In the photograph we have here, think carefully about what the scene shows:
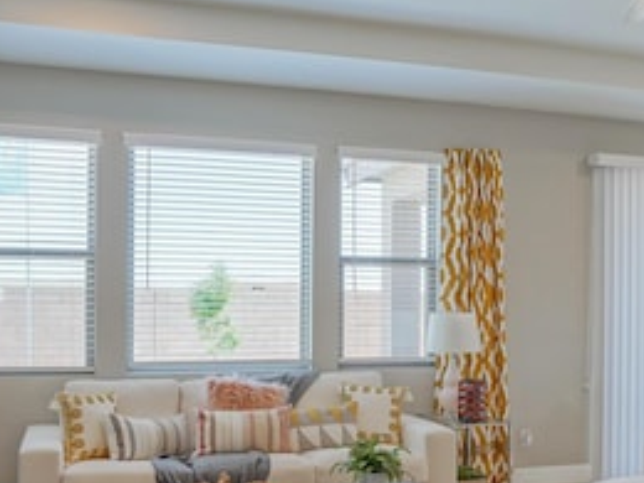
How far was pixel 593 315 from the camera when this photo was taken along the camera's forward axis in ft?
20.6

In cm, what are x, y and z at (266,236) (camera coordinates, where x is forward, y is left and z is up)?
(573, 37, 2)

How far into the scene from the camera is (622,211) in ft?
21.0

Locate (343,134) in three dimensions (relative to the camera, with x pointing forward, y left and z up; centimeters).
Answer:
(590, -16, 73)

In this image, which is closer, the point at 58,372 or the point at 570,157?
the point at 58,372

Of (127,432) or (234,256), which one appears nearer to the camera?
(127,432)

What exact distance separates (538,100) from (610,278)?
1.52m

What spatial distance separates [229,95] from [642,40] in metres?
2.72

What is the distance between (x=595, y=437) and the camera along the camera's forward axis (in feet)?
20.4

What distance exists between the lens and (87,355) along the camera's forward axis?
17.6 ft

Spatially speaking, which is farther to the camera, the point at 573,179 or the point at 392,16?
the point at 573,179

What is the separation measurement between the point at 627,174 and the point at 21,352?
15.1 ft

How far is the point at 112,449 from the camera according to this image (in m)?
4.53

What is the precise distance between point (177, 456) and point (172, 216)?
1.68 m

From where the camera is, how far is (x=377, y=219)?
19.6ft

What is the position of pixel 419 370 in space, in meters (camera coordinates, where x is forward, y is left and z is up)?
(5.94, -0.72, -0.94)

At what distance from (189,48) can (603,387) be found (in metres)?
3.93

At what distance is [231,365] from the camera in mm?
5577

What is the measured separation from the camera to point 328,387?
17.6 ft

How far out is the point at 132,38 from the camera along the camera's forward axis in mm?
4813

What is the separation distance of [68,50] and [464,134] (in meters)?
2.78
